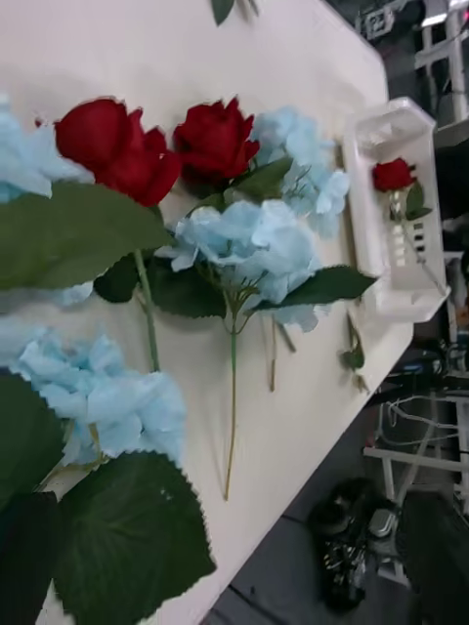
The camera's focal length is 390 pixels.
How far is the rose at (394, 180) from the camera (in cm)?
80.7
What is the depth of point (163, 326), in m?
0.337
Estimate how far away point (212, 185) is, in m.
0.357
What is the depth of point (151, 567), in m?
0.201
